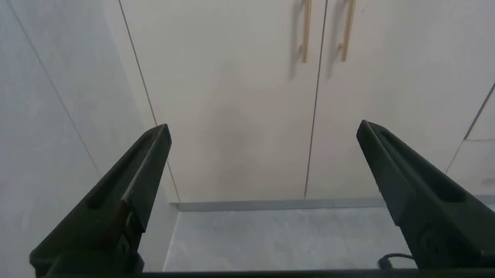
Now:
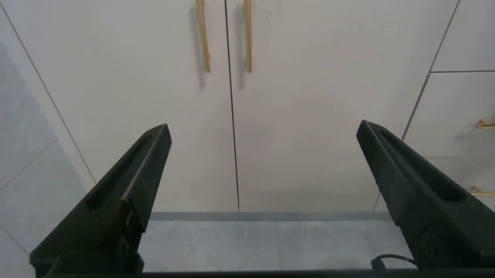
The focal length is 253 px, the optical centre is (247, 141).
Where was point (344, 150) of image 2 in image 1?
[412, 134]
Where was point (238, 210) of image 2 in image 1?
[304, 197]
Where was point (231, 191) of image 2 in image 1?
[299, 179]
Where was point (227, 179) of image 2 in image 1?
[298, 167]
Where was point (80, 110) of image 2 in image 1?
[172, 102]
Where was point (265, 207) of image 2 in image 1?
[328, 194]
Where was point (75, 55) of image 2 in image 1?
[178, 50]
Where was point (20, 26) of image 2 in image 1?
[133, 24]
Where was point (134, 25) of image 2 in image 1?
[241, 19]
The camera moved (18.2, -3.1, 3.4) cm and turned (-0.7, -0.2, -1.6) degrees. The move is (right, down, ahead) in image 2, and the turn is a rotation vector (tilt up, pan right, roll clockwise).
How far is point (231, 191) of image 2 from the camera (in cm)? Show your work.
Match in image 1: (299, 179)
Lens distortion: small
Without the rotation = (299, 179) rotated by (0.7, 0.2, 1.6) degrees = (299, 177)
Shift in x = 299 - 231 = 68 px
Pixels from centre = 299 - 247 = 52 px
Depth = (focal length * move right - pixels from centre * move ahead) / shift = (253 * 18.2 - 52 * 3.4) / 68 = (4604.6 - 176.8) / 68 = 4427.8 / 68 = 65.1 cm
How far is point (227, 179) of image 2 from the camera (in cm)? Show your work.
Match in image 1: (298, 167)
Lens distortion: small
Without the rotation = (298, 167) rotated by (0.7, 0.2, 1.6) degrees = (298, 165)
Shift in x = 298 - 227 = 71 px
Pixels from centre = 298 - 247 = 51 px
Depth = (focal length * move right - pixels from centre * move ahead) / shift = (253 * 18.2 - 51 * 3.4) / 71 = (4604.6 - 173.4) / 71 = 4431.2 / 71 = 62.4 cm
